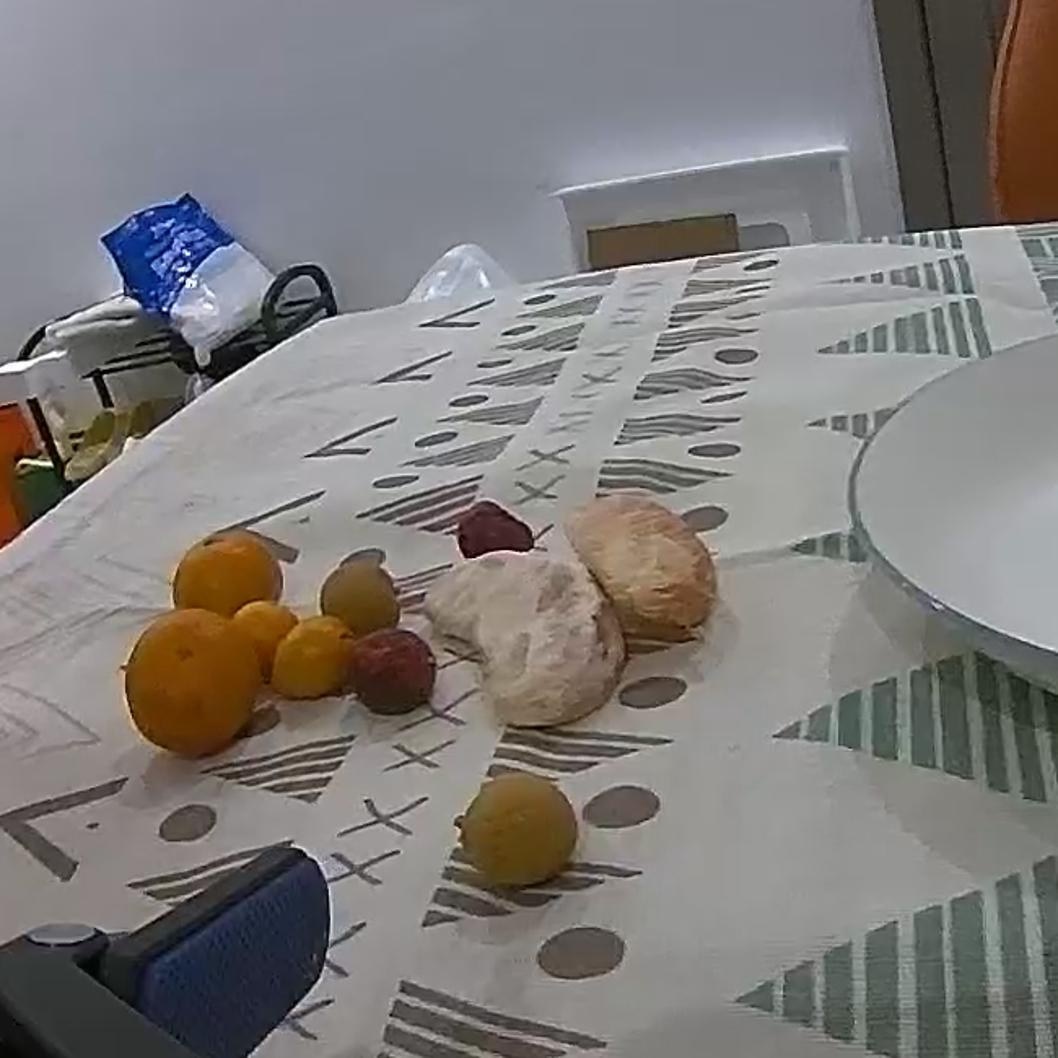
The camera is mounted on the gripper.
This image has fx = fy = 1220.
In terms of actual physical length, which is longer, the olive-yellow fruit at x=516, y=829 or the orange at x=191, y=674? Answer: orange
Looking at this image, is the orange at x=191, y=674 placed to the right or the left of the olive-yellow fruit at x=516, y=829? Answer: left
